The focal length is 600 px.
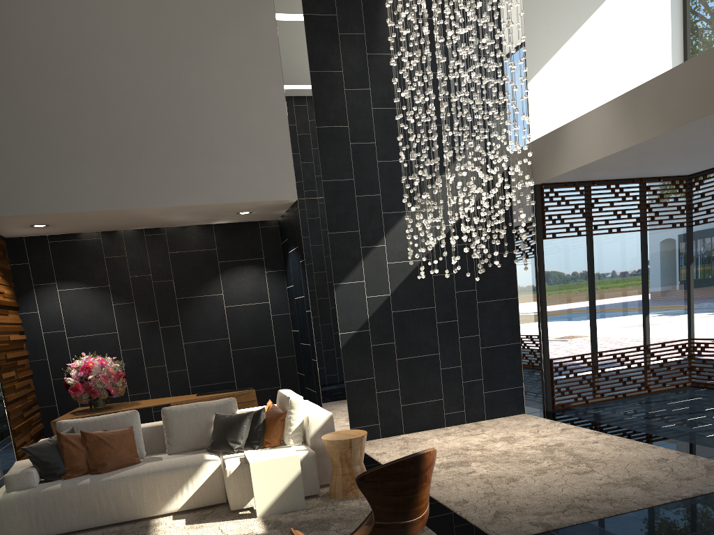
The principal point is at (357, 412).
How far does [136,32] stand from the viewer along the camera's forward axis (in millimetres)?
5886

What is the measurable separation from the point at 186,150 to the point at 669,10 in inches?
247

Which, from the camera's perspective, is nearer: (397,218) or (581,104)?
(397,218)

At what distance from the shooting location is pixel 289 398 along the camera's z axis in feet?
17.4

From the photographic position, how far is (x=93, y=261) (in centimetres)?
721

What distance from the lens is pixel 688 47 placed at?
7617 millimetres

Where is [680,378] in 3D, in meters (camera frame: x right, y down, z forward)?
(4.50, -0.46, 8.35)

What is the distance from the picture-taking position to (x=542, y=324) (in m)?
7.58

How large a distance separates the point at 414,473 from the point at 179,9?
5.79m

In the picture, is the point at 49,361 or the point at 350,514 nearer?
the point at 350,514

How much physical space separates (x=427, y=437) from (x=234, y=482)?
2.73 metres

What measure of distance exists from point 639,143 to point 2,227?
254 inches

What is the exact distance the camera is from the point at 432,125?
575cm

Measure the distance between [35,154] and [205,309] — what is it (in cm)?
249

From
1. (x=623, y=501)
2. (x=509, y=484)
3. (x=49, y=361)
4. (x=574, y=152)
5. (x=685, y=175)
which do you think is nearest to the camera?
(x=623, y=501)

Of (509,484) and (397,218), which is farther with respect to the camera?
(397,218)

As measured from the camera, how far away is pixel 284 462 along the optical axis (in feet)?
15.8

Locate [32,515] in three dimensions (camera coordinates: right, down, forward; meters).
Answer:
(-2.58, 0.83, 4.77)

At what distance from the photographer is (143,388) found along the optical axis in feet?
24.8

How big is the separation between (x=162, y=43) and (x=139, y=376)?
3663mm

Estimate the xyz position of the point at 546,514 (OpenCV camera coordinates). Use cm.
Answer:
(133, 72, 421)

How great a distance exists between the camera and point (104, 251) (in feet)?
23.7

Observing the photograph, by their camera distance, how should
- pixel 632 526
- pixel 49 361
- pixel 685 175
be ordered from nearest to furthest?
1. pixel 632 526
2. pixel 49 361
3. pixel 685 175
